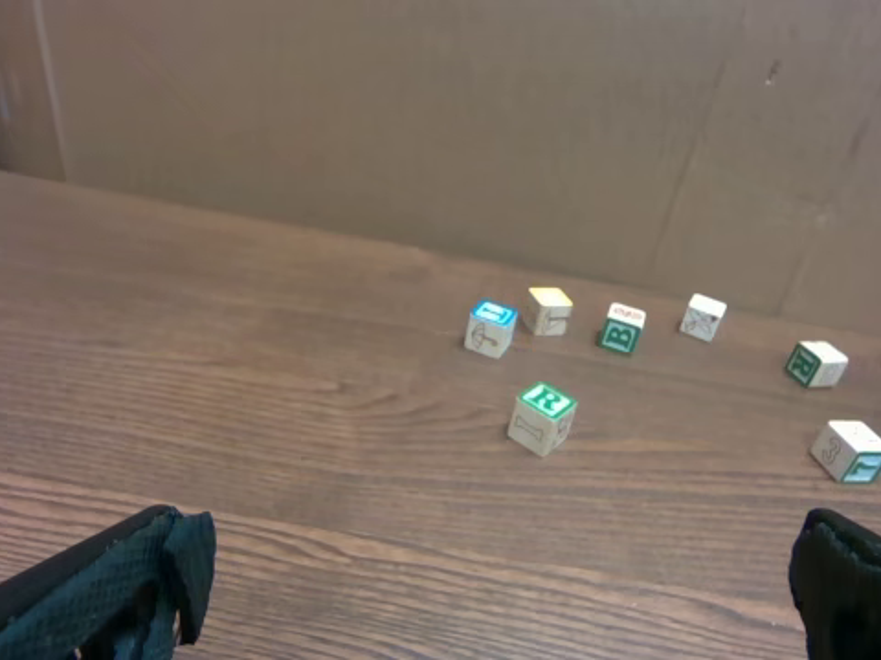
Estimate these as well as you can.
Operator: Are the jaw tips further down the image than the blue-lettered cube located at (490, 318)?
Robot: Yes.
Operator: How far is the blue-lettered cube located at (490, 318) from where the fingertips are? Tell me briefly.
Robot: About 35.8 centimeters from the blue-lettered cube located at (490, 318).
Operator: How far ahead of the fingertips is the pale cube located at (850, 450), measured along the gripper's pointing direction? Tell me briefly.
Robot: About 24.7 centimeters along the axis.
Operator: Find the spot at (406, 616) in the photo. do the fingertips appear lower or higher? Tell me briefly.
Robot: The fingertips are higher in the photo.
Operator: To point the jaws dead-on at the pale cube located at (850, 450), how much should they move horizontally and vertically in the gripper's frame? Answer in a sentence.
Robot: To line the gripper up with the pale cube located at (850, 450) in its own frame, it should move 24.6 centimeters to the right and 16.9 centimeters down.
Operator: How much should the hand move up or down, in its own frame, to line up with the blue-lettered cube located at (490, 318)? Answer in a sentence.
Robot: The up/down move of the end effector in its own frame that lines it up with the blue-lettered cube located at (490, 318) is 11.6 centimeters down.
